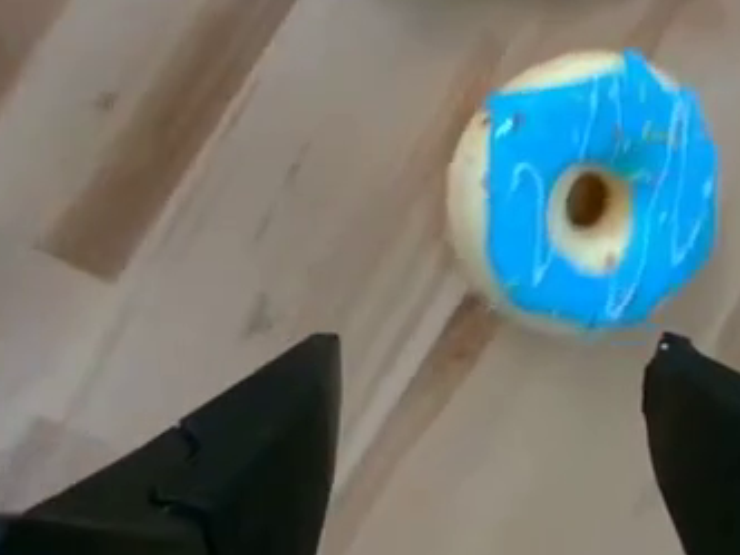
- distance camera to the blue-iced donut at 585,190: 223 mm.
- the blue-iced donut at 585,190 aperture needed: 84 mm.
